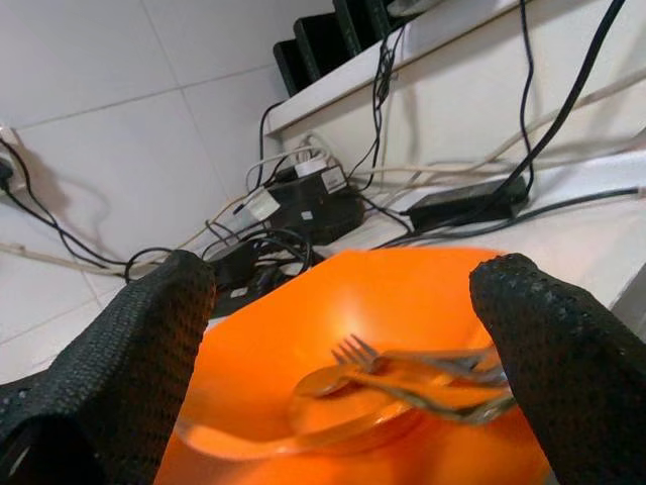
**Question:** How do the surface at (163, 88) and the fork located at (363, 357) compare, which is closer to the camera?
**Answer:** The fork located at (363, 357).

**Question:** Compare the depth of the surface at (188, 137) and the surface at (315, 279). Which is farther?
**Answer:** The surface at (188, 137).

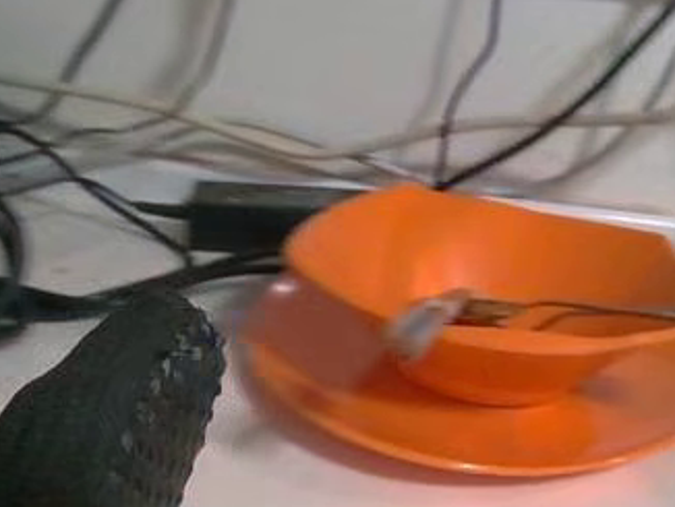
**Question:** How do the surface at (483, 3) and the surface at (667, 474) compare, which is closer to the camera?
**Answer:** The surface at (667, 474).

**Question:** Compare the depth of the surface at (502, 388) and the surface at (251, 25). Which is farther?
**Answer:** The surface at (251, 25).

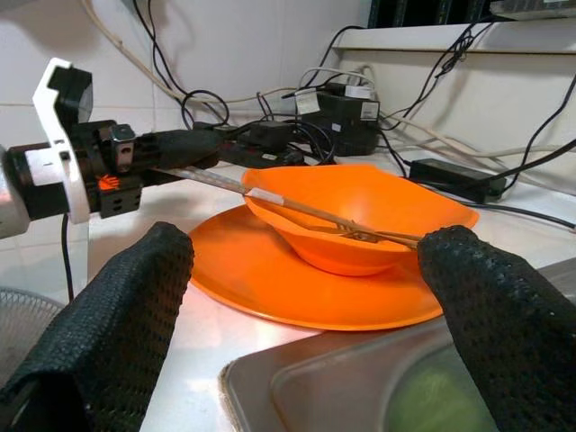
**Question:** How do the utensil located at (297, 208) and the surface at (455, 245) compare, which is closer to the camera?
**Answer:** The surface at (455, 245).

**Question:** Compare the depth of the surface at (189, 374) and the bowl located at (360, 216). Which is farther?
**Answer:** The bowl located at (360, 216).

